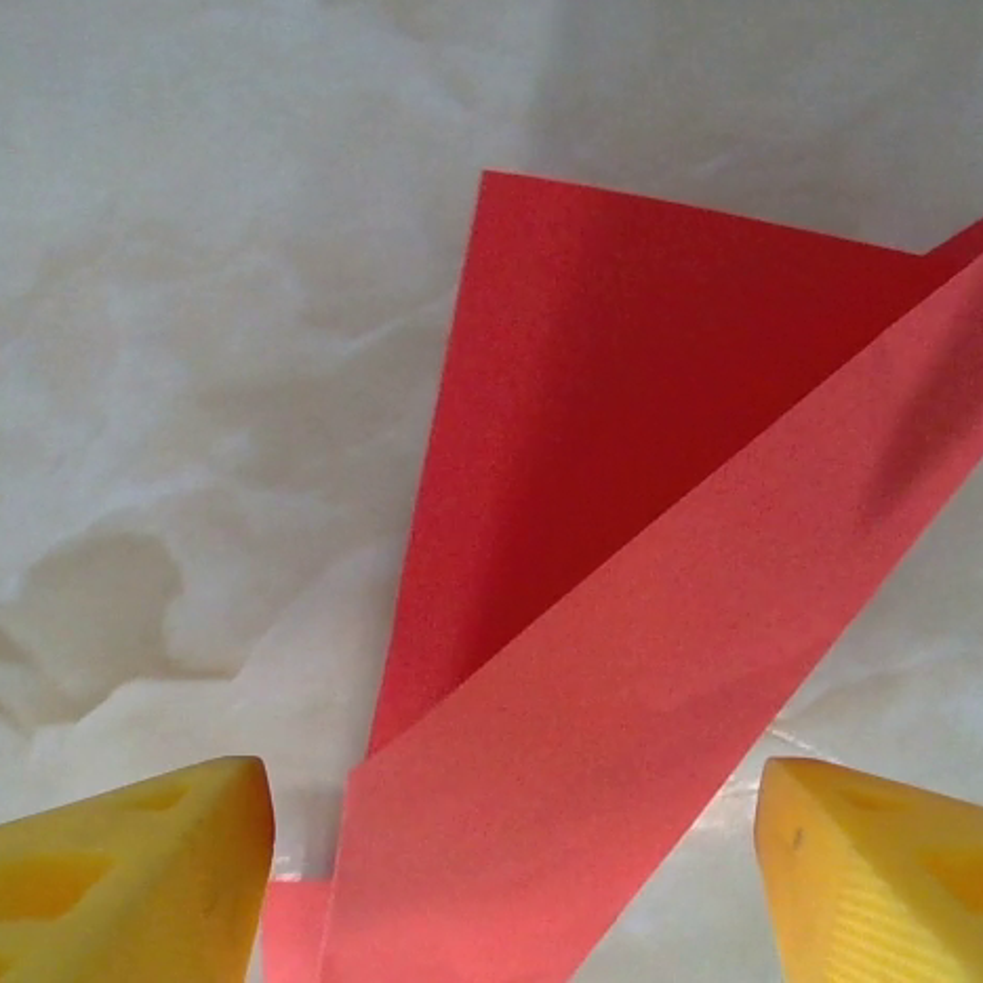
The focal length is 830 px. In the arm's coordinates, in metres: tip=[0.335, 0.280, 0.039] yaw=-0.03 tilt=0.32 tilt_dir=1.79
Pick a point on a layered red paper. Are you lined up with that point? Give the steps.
Layered red paper: pixel (710, 415)
Going straight down, the gripper lands at: (526, 737)
Error right in the picture ≈ 0.025 m
Error up in the picture ≈ 0.042 m
Picture right, in the arm's axes = (cos(yaw), sin(yaw)) = (cos(-0.03), sin(-0.03)) = (1.000, -0.030)
Picture up, in the arm's axes = (-sin(yaw), cos(yaw)) = (0.030, 1.000)
Move = error right * picture right + error up * picture up = 0.025 * (1.000, -0.030) + 0.042 * (0.030, 1.000) = (0.026, 0.041) m
Target = tip + move = (0.335, 0.280) + (0.026, 0.041) = (0.361, 0.321) m
Length of the move = sqrt(0.026^2 + 0.041^2) = 0.049 m
Lined up (within 0.02 m)? 0.049 >= 0.02, so no
